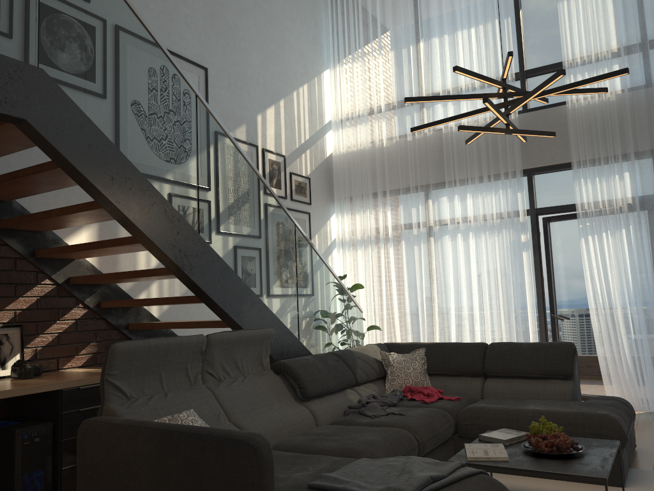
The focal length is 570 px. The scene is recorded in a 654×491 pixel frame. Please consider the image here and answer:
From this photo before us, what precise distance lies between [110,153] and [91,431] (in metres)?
1.37

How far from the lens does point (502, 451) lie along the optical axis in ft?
9.17

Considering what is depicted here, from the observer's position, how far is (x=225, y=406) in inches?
123

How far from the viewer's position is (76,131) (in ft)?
9.09

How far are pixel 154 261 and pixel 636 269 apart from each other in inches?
176

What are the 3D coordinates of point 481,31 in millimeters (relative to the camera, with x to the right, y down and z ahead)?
(1741, -2419, 6394)

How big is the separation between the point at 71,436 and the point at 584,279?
5043mm

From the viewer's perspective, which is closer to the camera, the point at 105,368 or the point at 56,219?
the point at 105,368

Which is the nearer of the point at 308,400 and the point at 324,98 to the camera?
the point at 308,400

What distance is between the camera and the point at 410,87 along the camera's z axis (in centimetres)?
683

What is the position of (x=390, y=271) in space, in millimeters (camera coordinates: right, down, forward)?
(761, 310, 6782)

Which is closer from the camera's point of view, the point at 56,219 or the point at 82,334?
the point at 56,219

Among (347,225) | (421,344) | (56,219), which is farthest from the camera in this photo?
(347,225)

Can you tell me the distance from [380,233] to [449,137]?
53.5 inches

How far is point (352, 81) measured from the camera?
7.09 meters

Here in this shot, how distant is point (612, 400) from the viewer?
384 centimetres

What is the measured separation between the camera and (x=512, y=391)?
4.20 m

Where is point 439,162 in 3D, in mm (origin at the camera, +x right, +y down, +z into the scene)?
(1315, -965, 6607)

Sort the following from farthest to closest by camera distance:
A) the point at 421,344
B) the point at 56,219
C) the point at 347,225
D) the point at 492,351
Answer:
the point at 347,225 → the point at 421,344 → the point at 492,351 → the point at 56,219

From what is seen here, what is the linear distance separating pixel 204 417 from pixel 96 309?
1.63 m

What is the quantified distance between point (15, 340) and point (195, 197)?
1.48 m

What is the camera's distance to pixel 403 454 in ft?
9.84

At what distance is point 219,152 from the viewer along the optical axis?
3.72 meters
